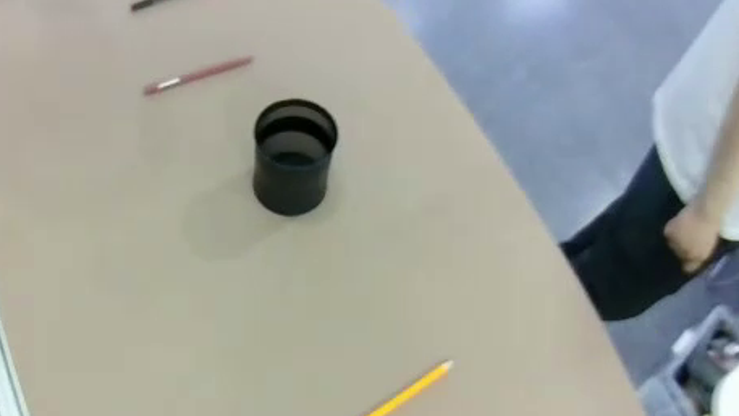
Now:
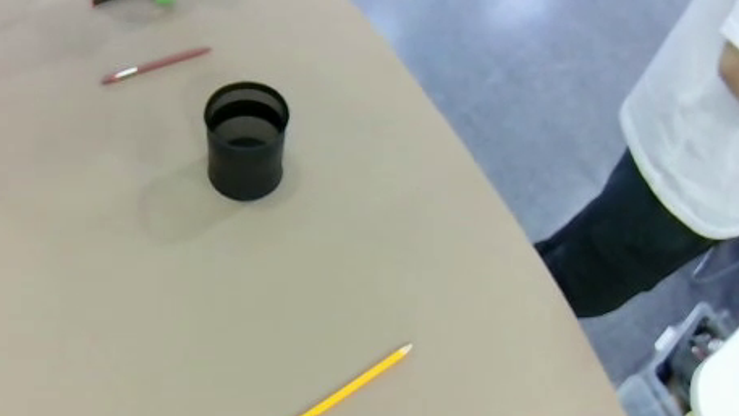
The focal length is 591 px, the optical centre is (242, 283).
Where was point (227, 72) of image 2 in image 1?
[268, 82]
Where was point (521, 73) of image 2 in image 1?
[545, 71]
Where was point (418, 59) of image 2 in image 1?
[442, 56]
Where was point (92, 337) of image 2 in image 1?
[140, 352]
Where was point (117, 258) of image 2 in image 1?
[163, 272]
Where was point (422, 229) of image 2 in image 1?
[463, 245]
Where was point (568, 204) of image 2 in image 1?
[590, 204]
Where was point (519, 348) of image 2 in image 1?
[554, 364]
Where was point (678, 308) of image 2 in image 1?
[696, 311]
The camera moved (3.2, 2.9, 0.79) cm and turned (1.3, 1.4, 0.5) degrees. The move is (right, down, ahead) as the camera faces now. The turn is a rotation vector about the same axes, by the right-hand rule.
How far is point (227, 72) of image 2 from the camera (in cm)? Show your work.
In image 1: (268, 82)
Lens distortion: too large to triangulate
Estimated depth: about 69.2 cm
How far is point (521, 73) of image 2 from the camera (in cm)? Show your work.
In image 1: (545, 71)
Lens distortion: too large to triangulate
Estimated depth: about 191.7 cm
